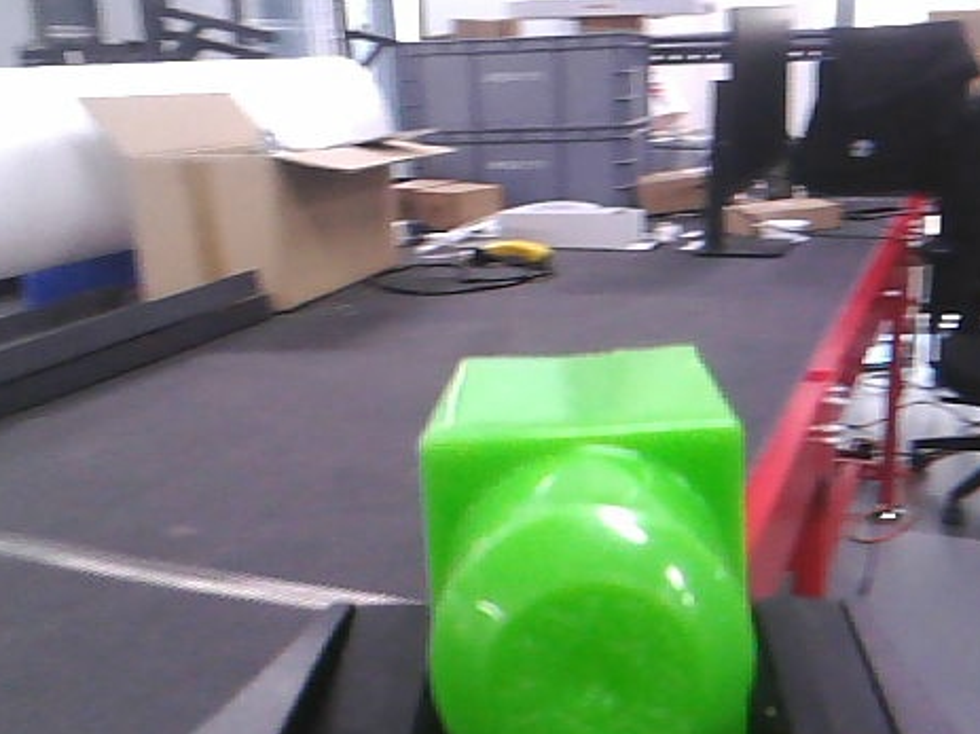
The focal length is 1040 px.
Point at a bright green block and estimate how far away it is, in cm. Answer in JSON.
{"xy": [591, 650], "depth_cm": 9.0}
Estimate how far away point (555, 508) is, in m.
0.094
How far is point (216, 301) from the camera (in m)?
1.676
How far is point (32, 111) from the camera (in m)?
1.592
